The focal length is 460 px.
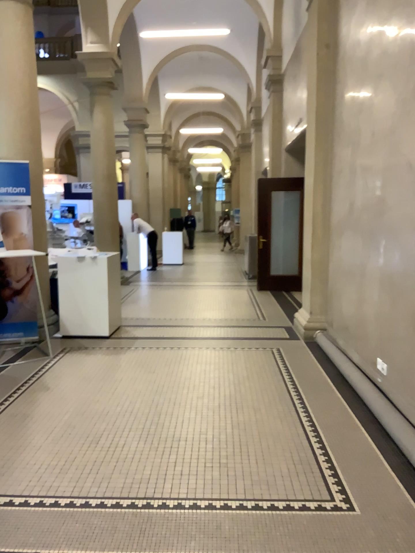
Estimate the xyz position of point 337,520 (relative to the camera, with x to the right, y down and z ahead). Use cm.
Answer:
(63, 121, 223)

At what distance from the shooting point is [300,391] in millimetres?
3840

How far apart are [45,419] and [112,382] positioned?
0.78m

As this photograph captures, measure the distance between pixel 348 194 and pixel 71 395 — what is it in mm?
3191

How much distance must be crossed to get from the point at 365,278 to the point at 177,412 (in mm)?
2006

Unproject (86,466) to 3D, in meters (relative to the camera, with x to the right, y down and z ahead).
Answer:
(-0.70, 1.14, 2.69)

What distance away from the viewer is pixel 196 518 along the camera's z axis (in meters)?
2.24

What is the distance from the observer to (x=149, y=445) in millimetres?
2945

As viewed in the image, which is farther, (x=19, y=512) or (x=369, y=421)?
(x=369, y=421)

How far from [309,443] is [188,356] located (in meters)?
2.00

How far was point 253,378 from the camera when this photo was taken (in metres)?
4.14

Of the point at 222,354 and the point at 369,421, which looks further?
the point at 222,354

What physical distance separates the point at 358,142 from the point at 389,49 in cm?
91

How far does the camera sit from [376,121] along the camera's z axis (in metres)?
3.76

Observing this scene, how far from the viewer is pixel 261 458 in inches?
110

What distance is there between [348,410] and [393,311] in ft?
2.67

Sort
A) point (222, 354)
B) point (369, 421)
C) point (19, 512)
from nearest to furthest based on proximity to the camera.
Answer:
point (19, 512) < point (369, 421) < point (222, 354)

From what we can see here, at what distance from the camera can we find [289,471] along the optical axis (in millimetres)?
2658

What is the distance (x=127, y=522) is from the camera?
2211 millimetres

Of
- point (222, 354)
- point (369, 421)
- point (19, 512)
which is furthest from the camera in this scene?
point (222, 354)

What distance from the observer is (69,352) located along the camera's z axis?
495cm

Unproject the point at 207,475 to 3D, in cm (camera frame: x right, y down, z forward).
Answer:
(1, 116, 261)
